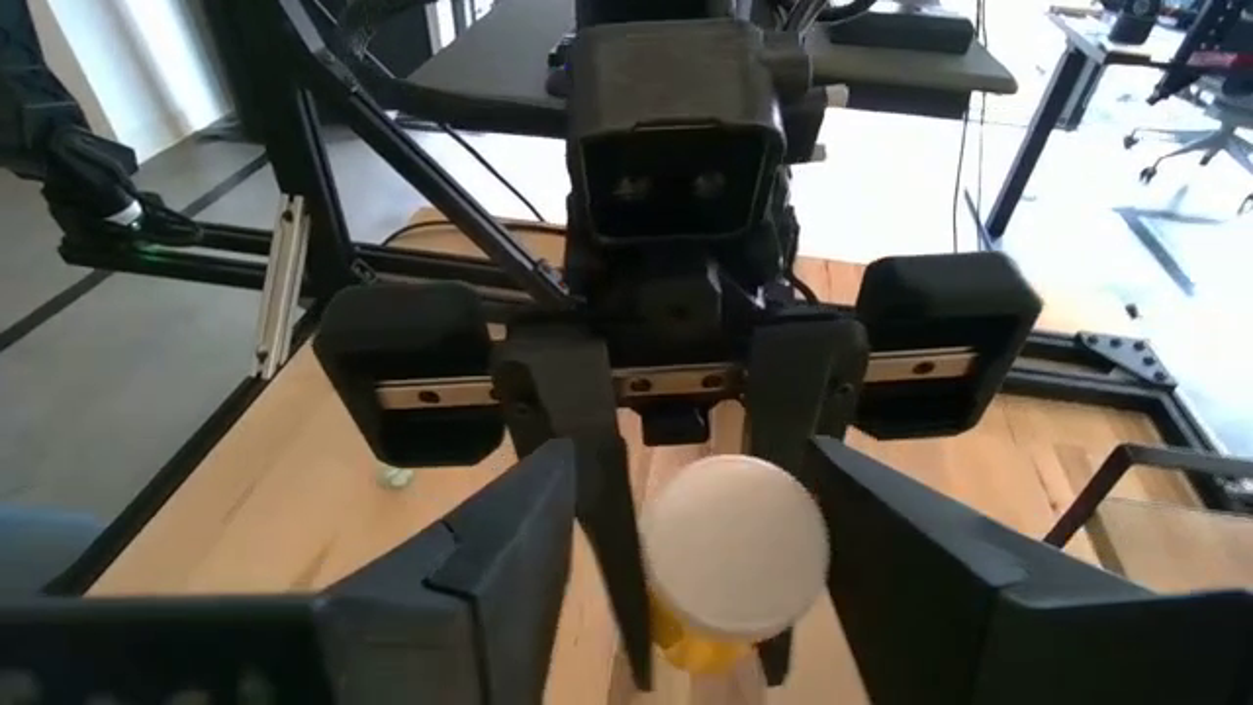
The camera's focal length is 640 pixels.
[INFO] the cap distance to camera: 9.1 centimetres
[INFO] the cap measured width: 2.6 centimetres
